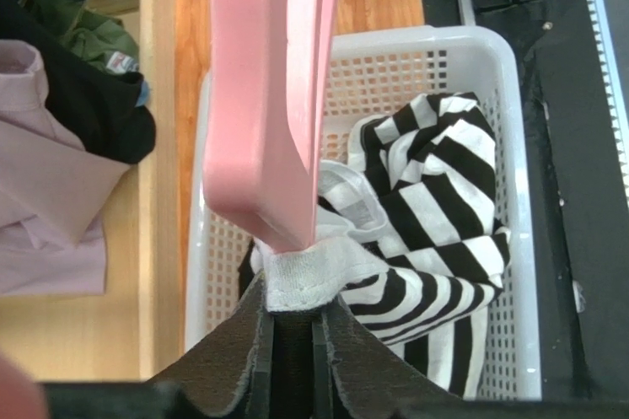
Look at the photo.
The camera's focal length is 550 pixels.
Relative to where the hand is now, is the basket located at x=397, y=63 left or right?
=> right
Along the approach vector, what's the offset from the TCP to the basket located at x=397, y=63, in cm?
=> about 32.9 centimeters
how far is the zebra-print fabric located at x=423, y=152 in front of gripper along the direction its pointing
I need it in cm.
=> about 25.0 centimeters
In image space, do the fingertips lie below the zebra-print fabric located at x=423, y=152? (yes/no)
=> yes
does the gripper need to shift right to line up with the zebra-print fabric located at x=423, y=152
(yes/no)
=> yes
